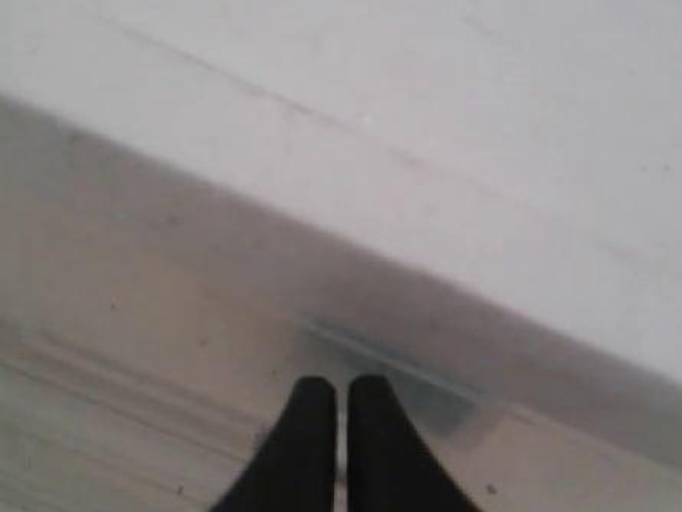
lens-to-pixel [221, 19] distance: 12 cm
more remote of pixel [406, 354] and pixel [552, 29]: Pixel [552, 29]
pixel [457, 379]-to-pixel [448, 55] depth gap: 2 cm
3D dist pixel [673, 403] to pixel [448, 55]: 7 cm
